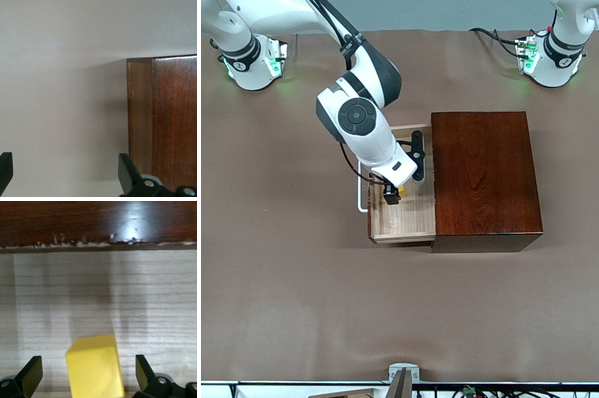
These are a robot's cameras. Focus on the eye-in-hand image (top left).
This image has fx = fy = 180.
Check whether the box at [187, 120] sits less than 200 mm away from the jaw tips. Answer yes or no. no
